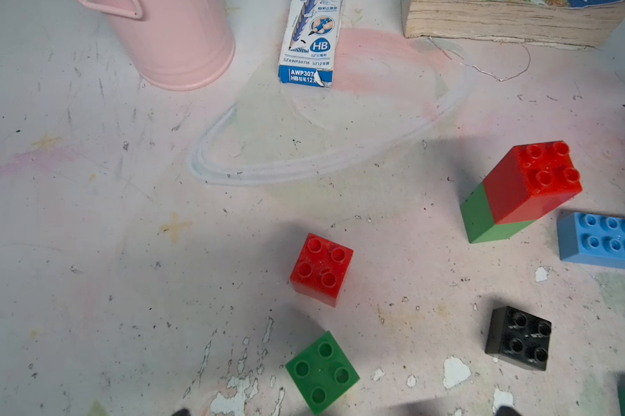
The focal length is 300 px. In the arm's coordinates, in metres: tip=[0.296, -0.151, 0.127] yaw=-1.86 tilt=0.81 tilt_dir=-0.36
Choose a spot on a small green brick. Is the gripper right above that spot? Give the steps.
Small green brick: at (321, 372)
Spot straight below the gripper: (332, 386)
Error right in the picture ≈ -0.006 m
Error up in the picture ≈ 0.007 m
Picture right, in the arm's axes = (cos(yaw), sin(yaw)) = (cos(-1.86), sin(-1.86)) = (-0.285, -0.958)
Picture up, in the arm's axes = (-sin(yaw), cos(yaw)) = (0.958, -0.285)
Move = error right × picture right + error up × picture up = -0.006 × (-0.285, -0.958) + 0.007 × (0.958, -0.285) = (0.008, 0.004) m
New position = tip + move = (0.296, -0.151) + (0.008, 0.004) = (0.304, -0.147) m
Length of the move = √(0.008² + 0.004²) = 0.009 m
Lined up (within 0.02 m)? 0.009 < 0.02, so yes
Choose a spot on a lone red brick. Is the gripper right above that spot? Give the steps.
Lone red brick: at (321, 269)
Spot straight below the gripper: (332, 386)
Error right in the picture ≈ -0.007 m
Error up in the picture ≈ 0.063 m
Picture right, in the arm's axes = (cos(yaw), sin(yaw)) = (cos(-1.86), sin(-1.86)) = (-0.285, -0.958)
Picture up, in the arm's axes = (-sin(yaw), cos(yaw)) = (0.958, -0.285)
Move = error right × picture right + error up × picture up = -0.007 × (-0.285, -0.958) + 0.063 × (0.958, -0.285) = (0.062, -0.011) m
New position = tip + move = (0.296, -0.151) + (0.062, -0.011) = (0.358, -0.162) m
Length of the move = √(0.062² + (-0.011)²) = 0.063 m
Lined up (within 0.02 m)? 0.063 ≥ 0.02, so no
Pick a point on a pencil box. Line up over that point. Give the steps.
Pencil box: at (313, 20)
Spot straight below the gripper: (332, 386)
Error right in the picture ≈ -0.019 m
Error up in the picture ≈ 0.293 m
Picture right, in the arm's axes = (cos(yaw), sin(yaw)) = (cos(-1.86), sin(-1.86)) = (-0.285, -0.958)
Picture up, in the arm's axes = (-sin(yaw), cos(yaw)) = (0.958, -0.285)
Move = error right × picture right + error up × picture up = -0.019 × (-0.285, -0.958) + 0.293 × (0.958, -0.285) = (0.286, -0.065) m
New position = tip + move = (0.296, -0.151) + (0.286, -0.065) = (0.582, -0.216) m
Length of the move = √(0.286² + (-0.065)²) = 0.293 m
Lined up before the move (within 0.02 m)? 0.293 ≥ 0.02, so no
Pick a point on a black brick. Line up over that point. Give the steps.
Black brick: at (518, 337)
Spot straight below the gripper: (332, 386)
Error right in the picture ≈ 0.124 m
Error up in the picture ≈ 0.025 m
Picture right, in the arm's axes = (cos(yaw), sin(yaw)) = (cos(-1.86), sin(-1.86)) = (-0.285, -0.958)
Picture up, in the arm's axes = (-sin(yaw), cos(yaw)) = (0.958, -0.285)
Move = error right × picture right + error up × picture up = 0.124 × (-0.285, -0.958) + 0.025 × (0.958, -0.285) = (-0.011, -0.126) m
New position = tip + move = (0.296, -0.151) + (-0.011, -0.126) = (0.285, -0.277) m
Length of the move = √((-0.011)² + (-0.126)²) = 0.126 m
Lined up before the move (within 0.02 m)? 0.126 ≥ 0.02, so no
